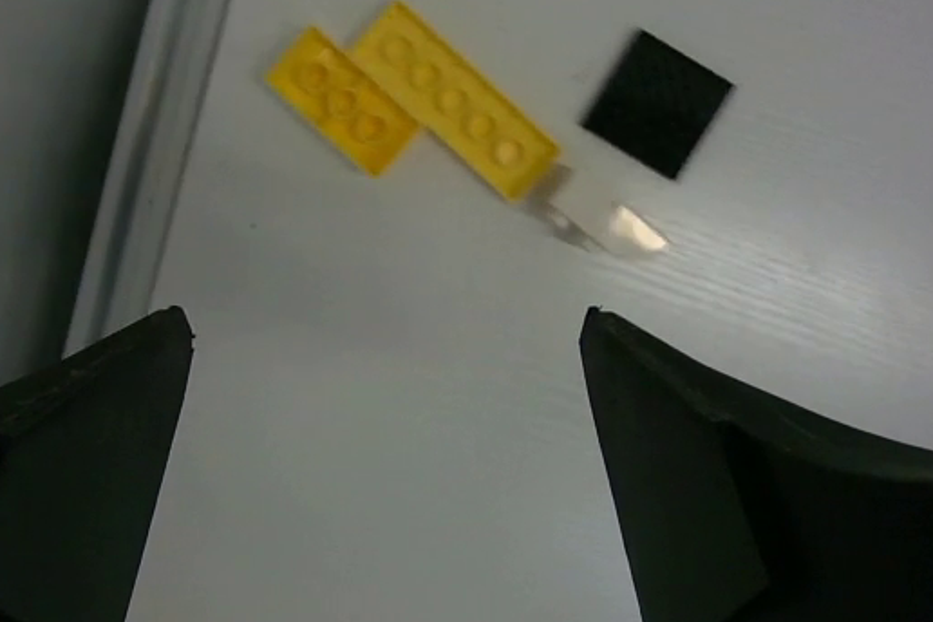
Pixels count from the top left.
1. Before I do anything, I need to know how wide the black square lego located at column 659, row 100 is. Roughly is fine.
0.05 metres or so.
